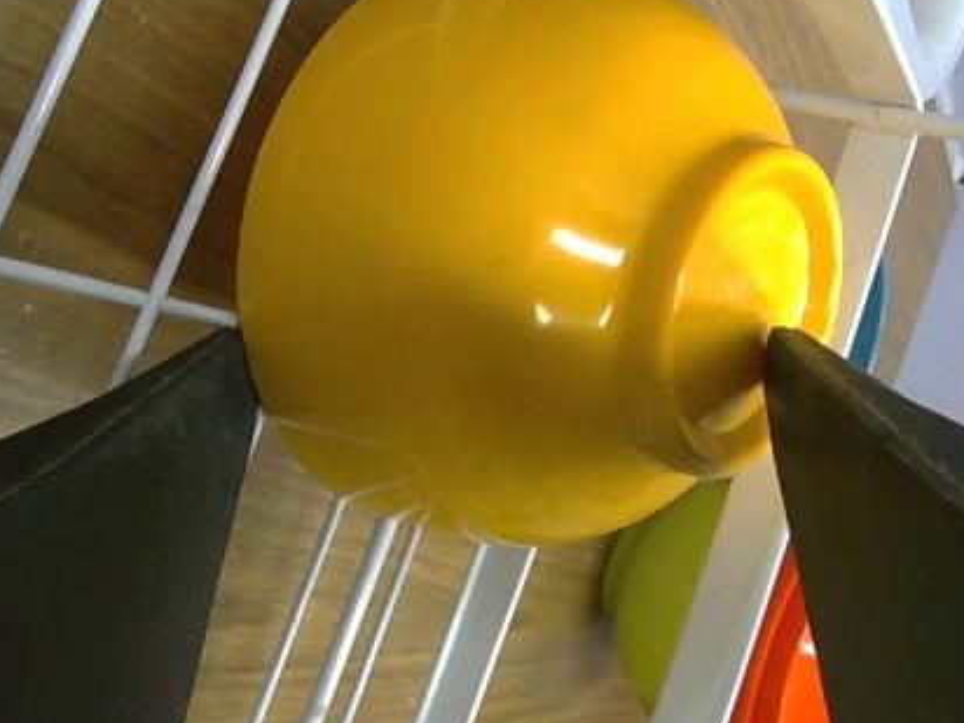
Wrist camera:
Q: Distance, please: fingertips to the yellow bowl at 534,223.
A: 34 mm
